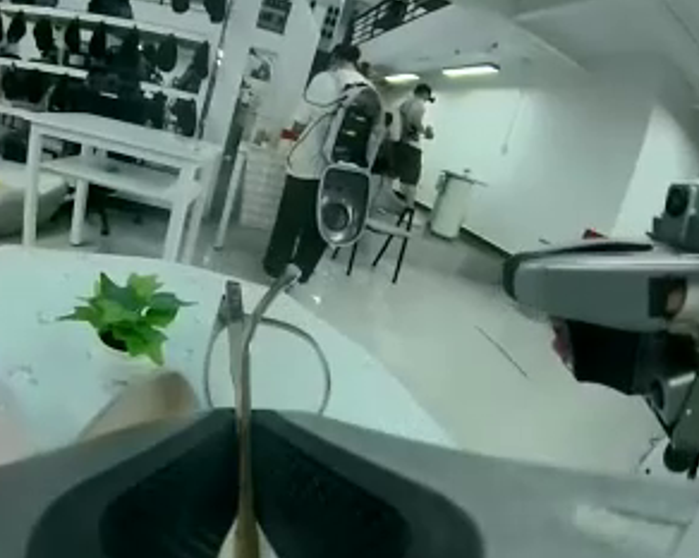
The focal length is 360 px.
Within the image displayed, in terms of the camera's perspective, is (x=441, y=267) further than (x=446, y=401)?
Yes

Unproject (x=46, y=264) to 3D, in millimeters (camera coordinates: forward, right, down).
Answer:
(364, -389, -9)

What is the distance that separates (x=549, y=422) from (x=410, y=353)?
867 mm

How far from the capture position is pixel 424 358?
2137mm

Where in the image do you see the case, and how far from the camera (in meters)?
(142, 398), 0.211 meters

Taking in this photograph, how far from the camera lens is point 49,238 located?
156.6 centimetres

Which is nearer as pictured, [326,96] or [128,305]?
[128,305]

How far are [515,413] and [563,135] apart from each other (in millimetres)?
3216

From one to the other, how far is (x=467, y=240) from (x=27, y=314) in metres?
4.559

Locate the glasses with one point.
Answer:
(269, 336)

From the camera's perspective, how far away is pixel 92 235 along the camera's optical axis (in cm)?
180.7

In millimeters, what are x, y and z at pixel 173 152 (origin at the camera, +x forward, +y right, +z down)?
(1162, -630, -468)

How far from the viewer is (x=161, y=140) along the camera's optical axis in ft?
4.309

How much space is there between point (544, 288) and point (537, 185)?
4.463 m

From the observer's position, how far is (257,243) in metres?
2.689

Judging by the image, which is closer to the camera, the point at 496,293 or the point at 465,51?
the point at 496,293

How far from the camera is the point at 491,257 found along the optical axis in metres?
4.113

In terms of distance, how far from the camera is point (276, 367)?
16.03 inches

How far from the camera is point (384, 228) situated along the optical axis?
2.815m
